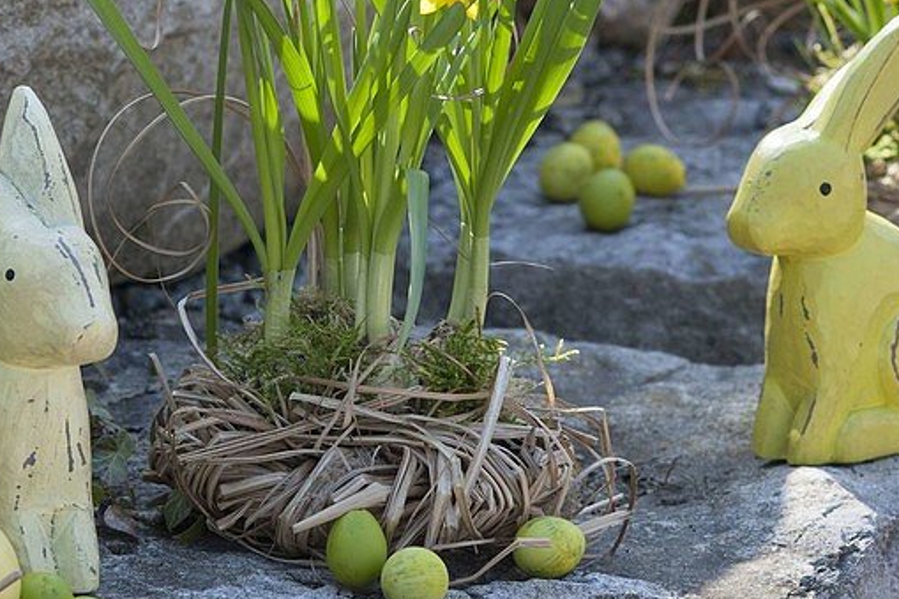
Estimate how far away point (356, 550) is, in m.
1.954
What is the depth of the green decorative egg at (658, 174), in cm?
252.4
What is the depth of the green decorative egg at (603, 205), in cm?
245.3
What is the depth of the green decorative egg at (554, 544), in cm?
197.3
